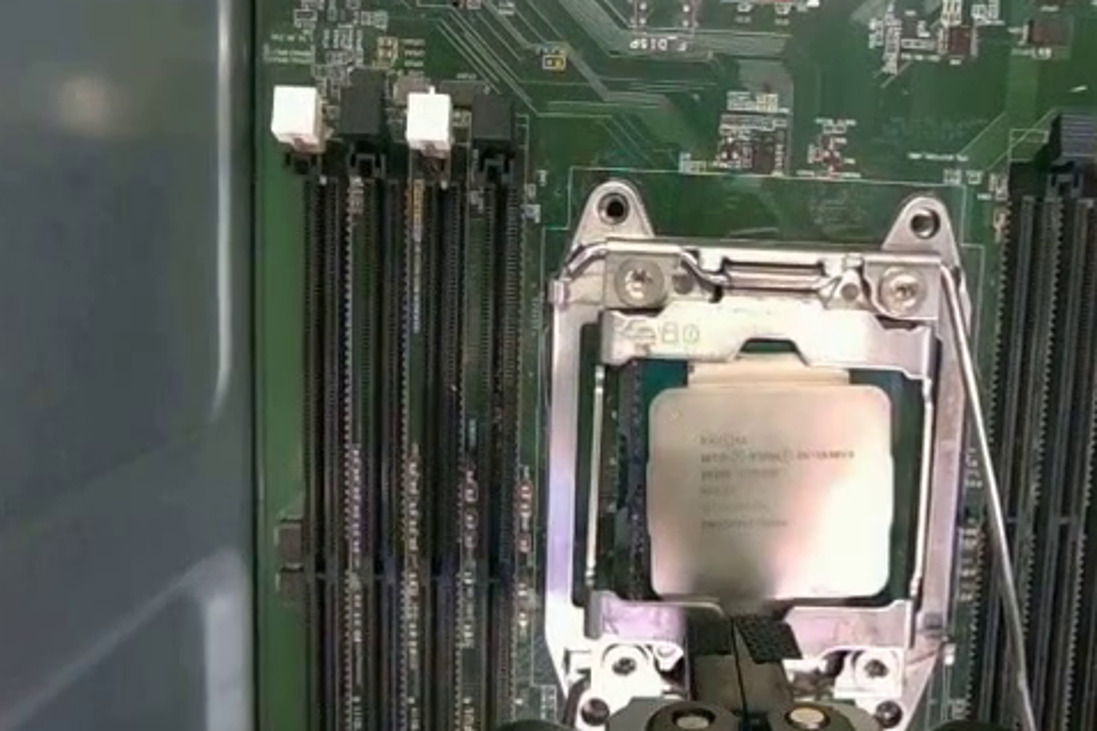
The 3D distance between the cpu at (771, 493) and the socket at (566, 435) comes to 1.5 in.
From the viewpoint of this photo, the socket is 6.5 in away.
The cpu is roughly 1.7 in across.
